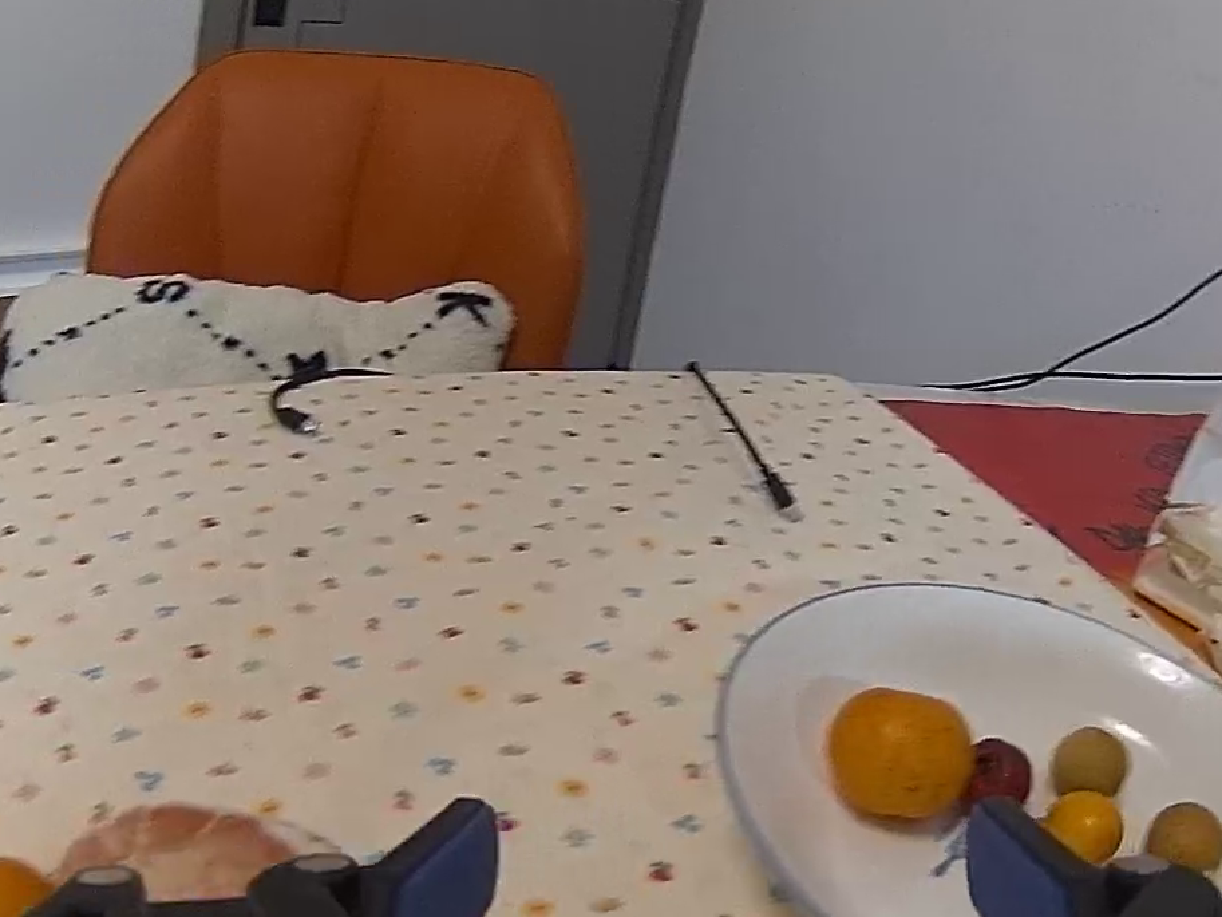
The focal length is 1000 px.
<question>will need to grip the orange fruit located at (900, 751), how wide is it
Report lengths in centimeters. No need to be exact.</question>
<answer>4</answer>
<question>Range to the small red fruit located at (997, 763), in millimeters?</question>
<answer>292</answer>
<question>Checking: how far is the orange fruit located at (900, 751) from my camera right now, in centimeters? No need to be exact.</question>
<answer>27</answer>
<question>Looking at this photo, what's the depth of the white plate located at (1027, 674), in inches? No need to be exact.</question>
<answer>14</answer>
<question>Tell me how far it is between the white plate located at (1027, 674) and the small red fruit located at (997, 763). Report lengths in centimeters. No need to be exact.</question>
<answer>7</answer>
